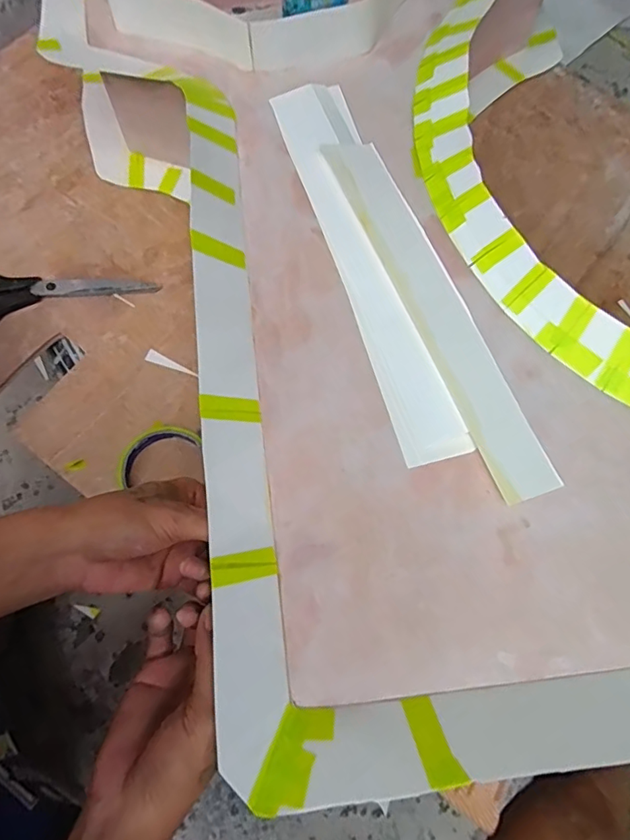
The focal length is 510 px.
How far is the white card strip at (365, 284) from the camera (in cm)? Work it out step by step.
Edges: (302, 87), (443, 459)
True size ≈ 32.6 cm
Size in pixels = √((443 − 302)² + (459 − 87)²) = 398 px
Distance = focal length × true size / size in pixels = 510 × 32.6 / 398 = 41.8 cm
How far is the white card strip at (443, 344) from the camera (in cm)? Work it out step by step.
Edges: (340, 145), (535, 498)
True size ≈ 31.9 cm
Size in pixels = √((535 − 340)² + (498 − 145)²) = 403 px
Distance = focal length × true size / size in pixels = 510 × 31.9 / 403 = 40.4 cm
